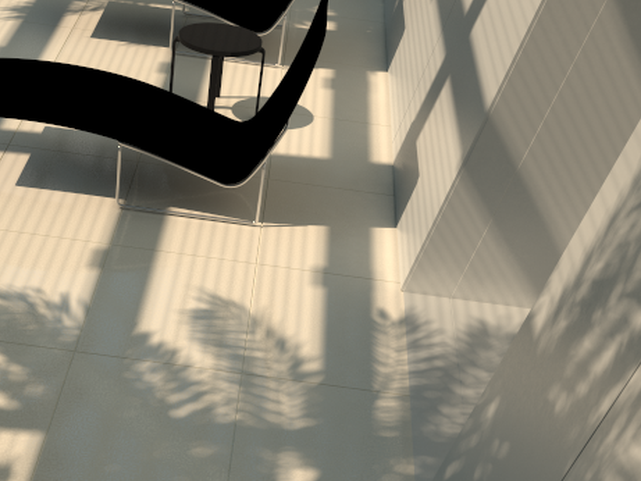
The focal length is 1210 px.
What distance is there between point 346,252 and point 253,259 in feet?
1.88

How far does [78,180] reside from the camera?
754 cm

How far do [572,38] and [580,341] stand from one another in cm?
254

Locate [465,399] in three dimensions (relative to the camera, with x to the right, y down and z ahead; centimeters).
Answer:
(71, 77, 598)

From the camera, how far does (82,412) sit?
542cm

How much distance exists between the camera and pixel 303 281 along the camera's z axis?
6.81 meters

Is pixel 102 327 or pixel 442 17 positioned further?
pixel 442 17

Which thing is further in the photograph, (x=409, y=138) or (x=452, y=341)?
(x=409, y=138)

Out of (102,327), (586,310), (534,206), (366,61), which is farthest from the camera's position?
(366,61)

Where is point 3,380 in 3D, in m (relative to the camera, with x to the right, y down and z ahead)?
(-1.47, 0.62, 5.55)

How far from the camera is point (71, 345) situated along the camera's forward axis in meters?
5.90

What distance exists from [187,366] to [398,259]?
69.9 inches

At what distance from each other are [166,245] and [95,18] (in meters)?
3.74

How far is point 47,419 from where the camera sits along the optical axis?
5333 millimetres

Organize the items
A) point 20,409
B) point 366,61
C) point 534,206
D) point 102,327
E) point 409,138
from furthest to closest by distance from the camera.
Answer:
point 366,61 > point 409,138 > point 534,206 > point 102,327 > point 20,409

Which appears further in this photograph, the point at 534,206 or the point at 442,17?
the point at 442,17

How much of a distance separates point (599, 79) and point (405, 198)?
5.24 ft

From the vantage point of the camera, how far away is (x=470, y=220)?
6.68 meters

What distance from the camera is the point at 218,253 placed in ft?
22.8

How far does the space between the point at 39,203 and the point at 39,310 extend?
120 cm

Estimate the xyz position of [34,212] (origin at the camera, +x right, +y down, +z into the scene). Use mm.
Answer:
(-1641, -168, 7092)

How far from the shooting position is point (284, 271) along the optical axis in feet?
22.6

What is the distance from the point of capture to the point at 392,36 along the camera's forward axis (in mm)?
10316
